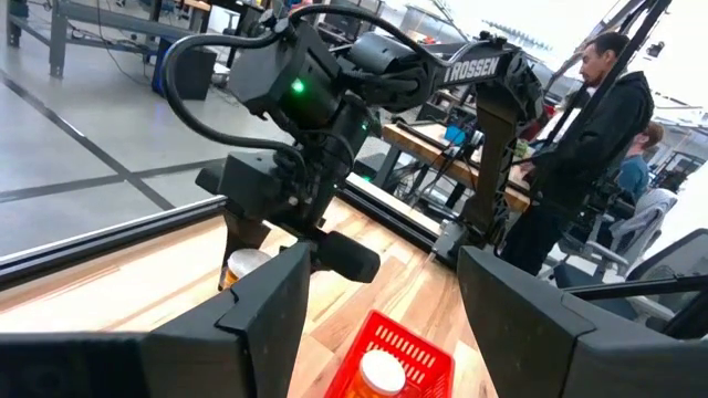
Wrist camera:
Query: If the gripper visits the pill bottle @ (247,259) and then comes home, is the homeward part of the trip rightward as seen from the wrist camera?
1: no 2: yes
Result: 2
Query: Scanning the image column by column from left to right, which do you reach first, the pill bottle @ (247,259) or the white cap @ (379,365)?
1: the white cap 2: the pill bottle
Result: 2
